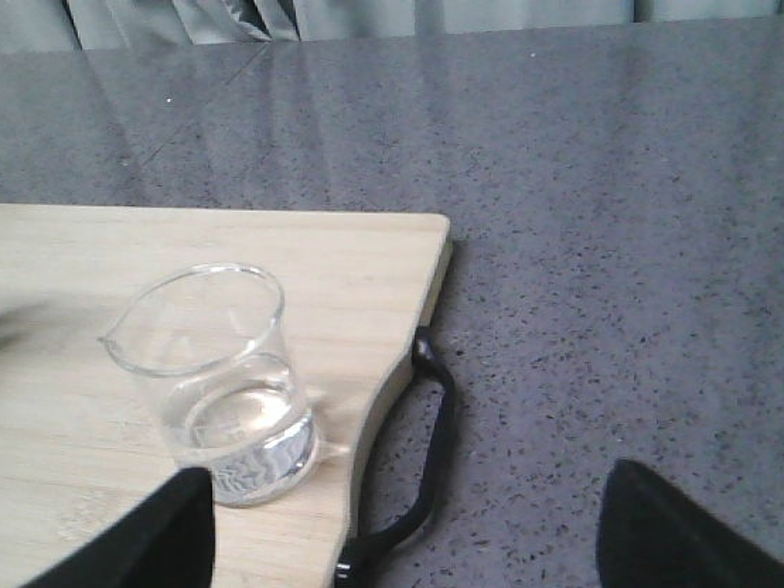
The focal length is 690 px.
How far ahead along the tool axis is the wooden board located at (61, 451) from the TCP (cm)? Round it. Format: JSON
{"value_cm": 12}

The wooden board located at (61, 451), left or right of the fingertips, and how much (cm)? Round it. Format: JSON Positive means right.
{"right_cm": -12}

